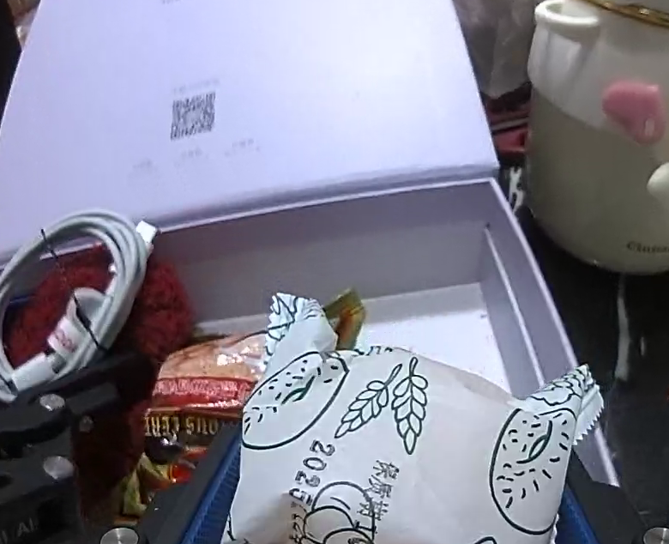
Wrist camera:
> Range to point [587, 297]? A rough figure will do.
0.20 m
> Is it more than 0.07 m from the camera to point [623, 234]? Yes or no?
Yes
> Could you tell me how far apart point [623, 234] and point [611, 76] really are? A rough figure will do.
0.06 m
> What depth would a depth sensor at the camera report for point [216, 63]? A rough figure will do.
0.21 m
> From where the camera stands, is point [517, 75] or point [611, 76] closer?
Point [611, 76]
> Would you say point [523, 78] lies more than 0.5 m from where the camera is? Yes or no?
No
